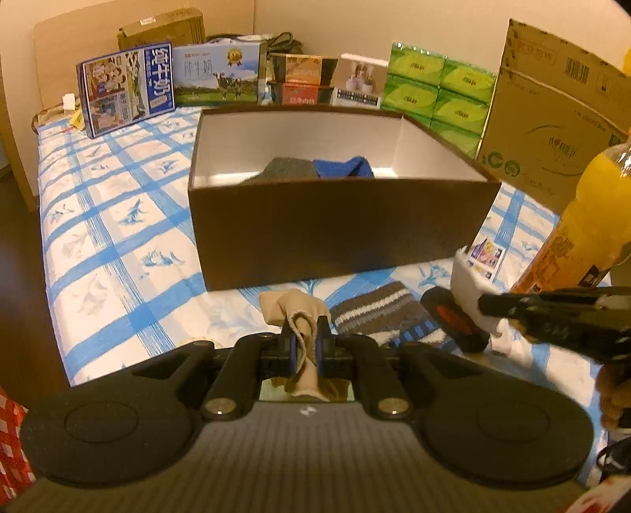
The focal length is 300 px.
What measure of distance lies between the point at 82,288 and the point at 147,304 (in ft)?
0.32

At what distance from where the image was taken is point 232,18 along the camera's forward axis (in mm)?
1338

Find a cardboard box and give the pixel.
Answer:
(552, 118)

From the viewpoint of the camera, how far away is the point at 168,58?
2.129ft

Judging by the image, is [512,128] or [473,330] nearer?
[473,330]

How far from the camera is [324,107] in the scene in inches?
16.73

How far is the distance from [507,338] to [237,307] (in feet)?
0.95

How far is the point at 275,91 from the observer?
2.533 feet

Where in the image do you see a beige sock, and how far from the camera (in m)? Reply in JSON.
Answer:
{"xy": [294, 310], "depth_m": 0.131}

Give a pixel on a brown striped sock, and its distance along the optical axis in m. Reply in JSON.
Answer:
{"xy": [375, 311], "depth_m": 0.264}

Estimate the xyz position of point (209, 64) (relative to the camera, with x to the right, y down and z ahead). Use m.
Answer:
(-0.291, -0.544, 0.707)

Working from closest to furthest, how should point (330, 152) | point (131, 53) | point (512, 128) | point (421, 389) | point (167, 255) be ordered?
point (421, 389) → point (167, 255) → point (330, 152) → point (512, 128) → point (131, 53)

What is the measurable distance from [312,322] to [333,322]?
144 mm

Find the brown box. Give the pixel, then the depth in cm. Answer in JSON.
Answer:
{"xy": [338, 233], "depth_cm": 27.3}

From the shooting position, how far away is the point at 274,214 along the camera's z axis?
9.44 inches

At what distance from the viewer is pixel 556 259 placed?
222 millimetres

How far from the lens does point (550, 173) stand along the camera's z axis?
19.04 inches

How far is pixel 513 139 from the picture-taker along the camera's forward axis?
1.716 feet

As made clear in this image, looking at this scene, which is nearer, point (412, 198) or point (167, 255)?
point (412, 198)

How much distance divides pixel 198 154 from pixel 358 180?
184 millimetres

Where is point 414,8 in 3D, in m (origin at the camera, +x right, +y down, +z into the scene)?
(0.461, -1.045, 0.889)
